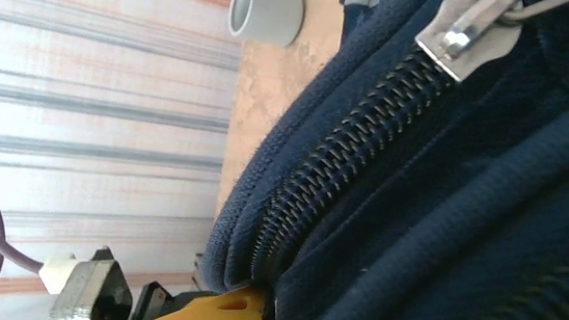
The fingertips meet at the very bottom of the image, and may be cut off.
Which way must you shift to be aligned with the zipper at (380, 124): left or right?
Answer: right
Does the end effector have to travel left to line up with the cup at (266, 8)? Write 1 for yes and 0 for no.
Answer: 1
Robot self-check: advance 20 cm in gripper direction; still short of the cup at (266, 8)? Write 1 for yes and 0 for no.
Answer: 1
